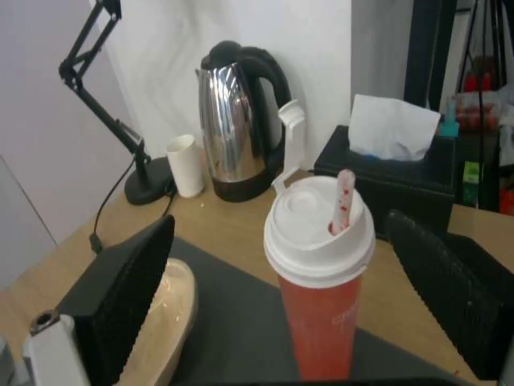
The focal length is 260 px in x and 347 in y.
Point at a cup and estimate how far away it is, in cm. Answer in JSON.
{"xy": [181, 151], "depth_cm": 57.6}
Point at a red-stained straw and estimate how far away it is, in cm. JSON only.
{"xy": [340, 223], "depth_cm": 18.4}
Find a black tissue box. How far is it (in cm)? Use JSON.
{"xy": [418, 188], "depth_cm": 37.0}
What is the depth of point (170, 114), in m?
0.865
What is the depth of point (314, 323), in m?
0.215
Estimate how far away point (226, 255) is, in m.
0.480
